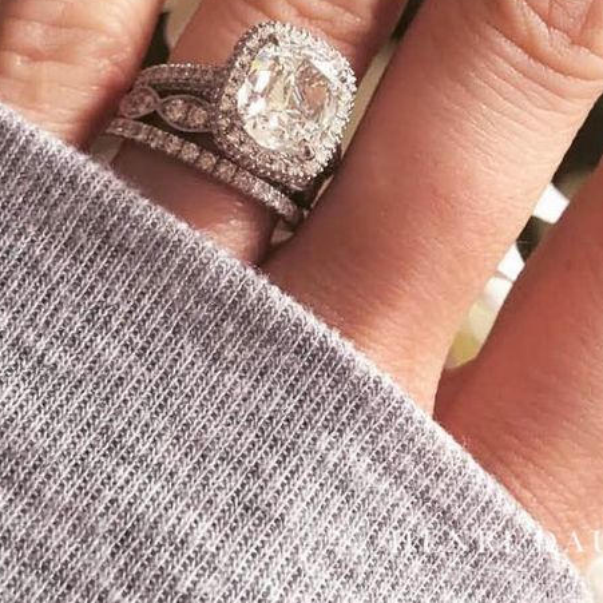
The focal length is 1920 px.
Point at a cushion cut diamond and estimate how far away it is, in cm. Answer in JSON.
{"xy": [290, 95], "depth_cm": 16.6}
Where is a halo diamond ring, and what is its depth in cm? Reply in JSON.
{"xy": [256, 110], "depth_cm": 16.6}
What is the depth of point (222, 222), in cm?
17.0
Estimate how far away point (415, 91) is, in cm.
17.4
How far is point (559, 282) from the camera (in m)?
0.173
